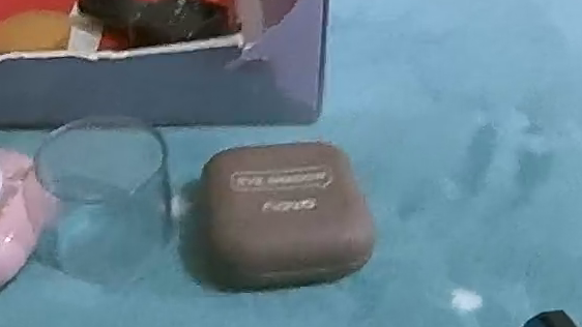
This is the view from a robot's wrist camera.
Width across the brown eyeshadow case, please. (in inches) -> 1.8 inches.
